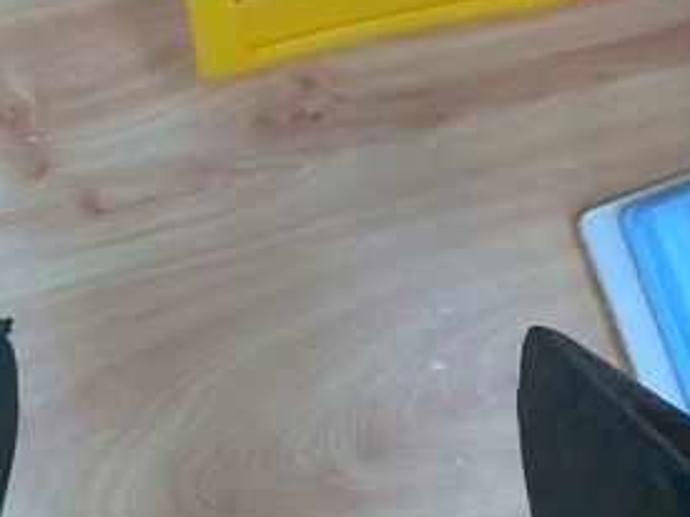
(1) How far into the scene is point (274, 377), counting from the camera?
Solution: Its depth is about 33.9 cm.
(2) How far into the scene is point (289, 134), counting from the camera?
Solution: Its depth is about 34.4 cm.
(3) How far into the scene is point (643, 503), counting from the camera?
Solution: Its depth is about 10.2 cm.
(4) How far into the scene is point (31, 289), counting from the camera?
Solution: Its depth is about 32.6 cm.
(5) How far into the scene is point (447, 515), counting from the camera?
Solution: Its depth is about 34.8 cm.
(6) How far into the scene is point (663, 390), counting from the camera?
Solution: Its depth is about 36.2 cm.
